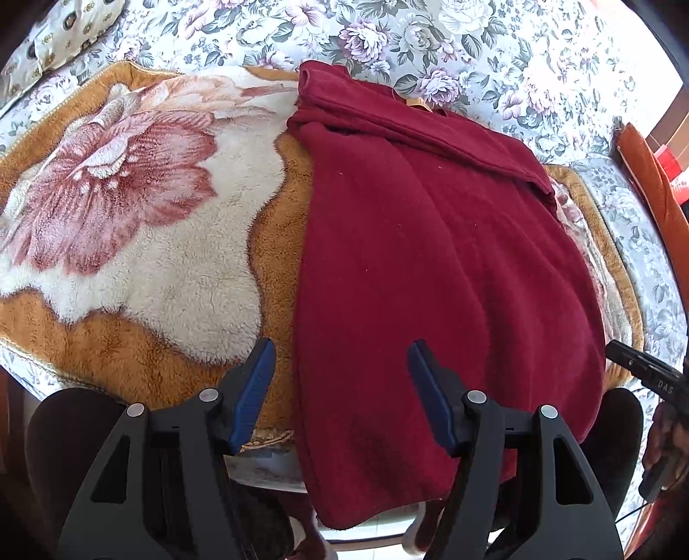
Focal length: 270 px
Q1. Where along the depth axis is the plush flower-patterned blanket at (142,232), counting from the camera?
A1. 14.4 centimeters

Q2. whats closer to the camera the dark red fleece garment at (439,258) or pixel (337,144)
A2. the dark red fleece garment at (439,258)

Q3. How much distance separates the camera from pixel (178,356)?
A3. 12.5 centimeters

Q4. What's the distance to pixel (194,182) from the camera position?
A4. 17.2 centimeters

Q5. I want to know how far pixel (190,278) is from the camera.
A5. 14.3 centimeters

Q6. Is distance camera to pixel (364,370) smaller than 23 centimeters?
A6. yes

